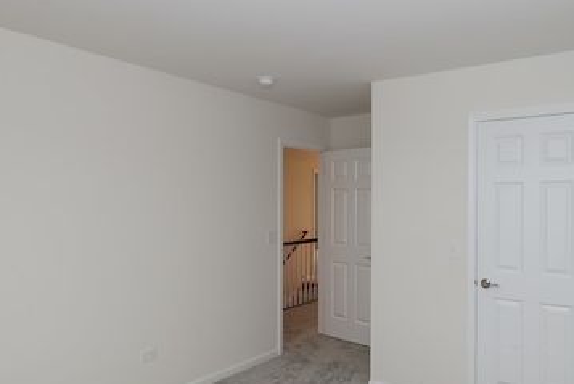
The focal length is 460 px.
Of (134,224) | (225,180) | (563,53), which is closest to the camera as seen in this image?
(563,53)

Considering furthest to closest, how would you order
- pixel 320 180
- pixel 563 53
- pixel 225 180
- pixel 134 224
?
pixel 320 180 > pixel 225 180 > pixel 134 224 > pixel 563 53

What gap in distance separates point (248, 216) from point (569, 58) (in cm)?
280

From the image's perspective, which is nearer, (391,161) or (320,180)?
(391,161)

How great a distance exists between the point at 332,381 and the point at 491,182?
2.07 meters

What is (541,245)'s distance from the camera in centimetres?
285

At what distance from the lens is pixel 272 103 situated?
4518 mm

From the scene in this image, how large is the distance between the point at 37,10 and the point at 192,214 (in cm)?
175

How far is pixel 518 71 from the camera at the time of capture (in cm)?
295

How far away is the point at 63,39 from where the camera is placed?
2.91m

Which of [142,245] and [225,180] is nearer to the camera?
[142,245]

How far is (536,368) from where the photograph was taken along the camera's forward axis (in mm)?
2843

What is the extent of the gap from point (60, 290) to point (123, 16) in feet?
5.48

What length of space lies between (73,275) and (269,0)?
2069mm

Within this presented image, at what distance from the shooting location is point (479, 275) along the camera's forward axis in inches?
122

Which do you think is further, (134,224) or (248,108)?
(248,108)

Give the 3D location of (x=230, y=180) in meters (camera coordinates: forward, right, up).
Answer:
(4.11, -0.47, 0.09)

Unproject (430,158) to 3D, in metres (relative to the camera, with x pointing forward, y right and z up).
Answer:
(3.34, 1.07, 0.25)

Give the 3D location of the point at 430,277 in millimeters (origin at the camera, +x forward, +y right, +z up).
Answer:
(3325, 1075, -638)

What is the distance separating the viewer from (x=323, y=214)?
5.10m

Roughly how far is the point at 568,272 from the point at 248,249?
2.61 m

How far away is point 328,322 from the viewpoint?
5.09m

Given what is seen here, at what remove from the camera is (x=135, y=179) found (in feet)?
11.1
